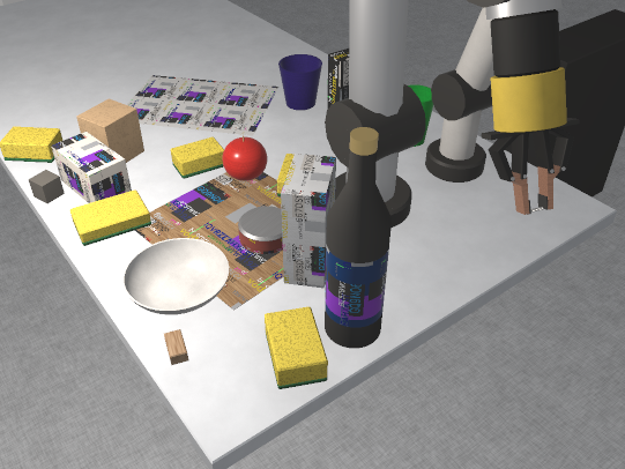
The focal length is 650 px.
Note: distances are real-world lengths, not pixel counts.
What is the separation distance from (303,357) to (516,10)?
460 mm

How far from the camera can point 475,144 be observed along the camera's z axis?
45.41 inches

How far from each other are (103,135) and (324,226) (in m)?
0.491

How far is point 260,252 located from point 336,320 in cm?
20.7

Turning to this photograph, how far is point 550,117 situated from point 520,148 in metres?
0.051

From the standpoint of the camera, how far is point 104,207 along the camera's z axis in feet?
3.439

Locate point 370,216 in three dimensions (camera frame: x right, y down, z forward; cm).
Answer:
(6.5, -2.0, 73.6)

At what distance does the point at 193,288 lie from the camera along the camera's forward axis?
3.080ft

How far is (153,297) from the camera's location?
92.4cm

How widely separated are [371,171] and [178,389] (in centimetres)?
36.0

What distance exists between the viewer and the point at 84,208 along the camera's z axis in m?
1.046

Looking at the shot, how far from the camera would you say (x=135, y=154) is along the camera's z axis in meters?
1.209

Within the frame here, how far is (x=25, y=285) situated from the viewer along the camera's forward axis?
1.973m

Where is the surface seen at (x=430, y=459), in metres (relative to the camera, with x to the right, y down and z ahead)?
(0.273, 0.522, 1.540)

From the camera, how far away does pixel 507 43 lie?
71.6 cm

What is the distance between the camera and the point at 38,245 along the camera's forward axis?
2118 millimetres

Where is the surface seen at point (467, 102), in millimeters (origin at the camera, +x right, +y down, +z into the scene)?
(245, -210, 1044)
